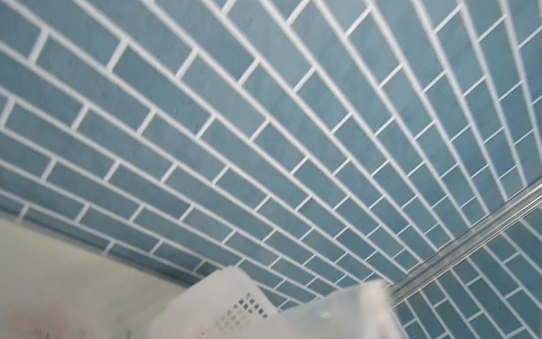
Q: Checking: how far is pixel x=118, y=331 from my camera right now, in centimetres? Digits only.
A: 41.4
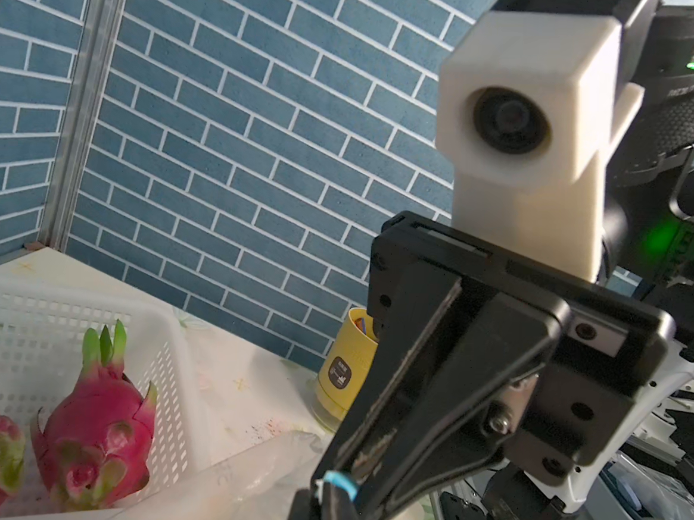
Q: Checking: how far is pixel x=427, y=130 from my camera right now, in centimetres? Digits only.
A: 63.7
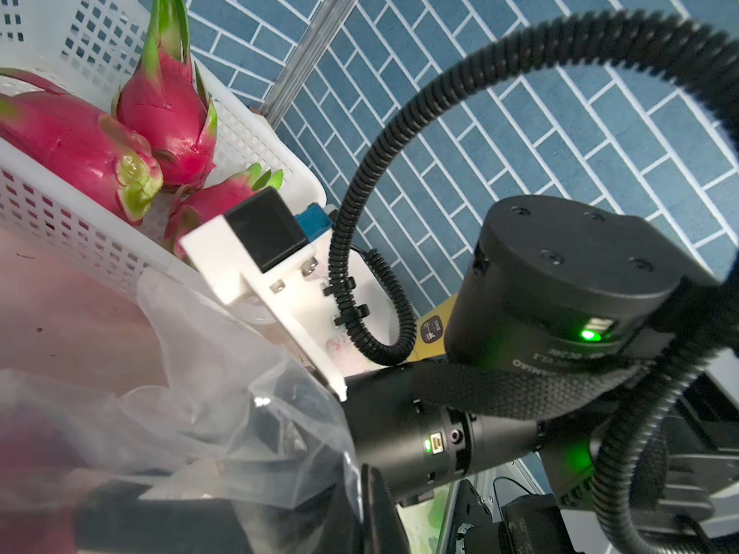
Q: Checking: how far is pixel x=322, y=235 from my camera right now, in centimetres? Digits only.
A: 14.5
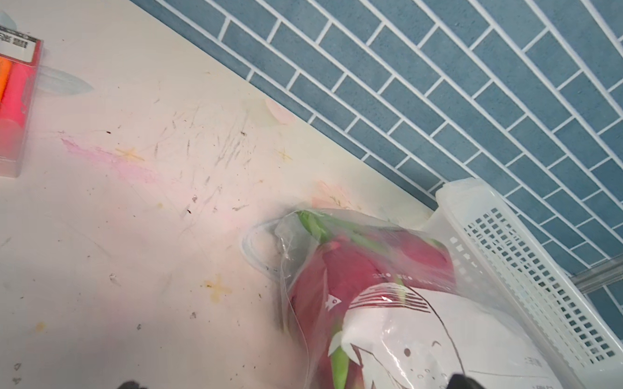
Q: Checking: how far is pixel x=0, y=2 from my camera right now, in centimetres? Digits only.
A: 28.0
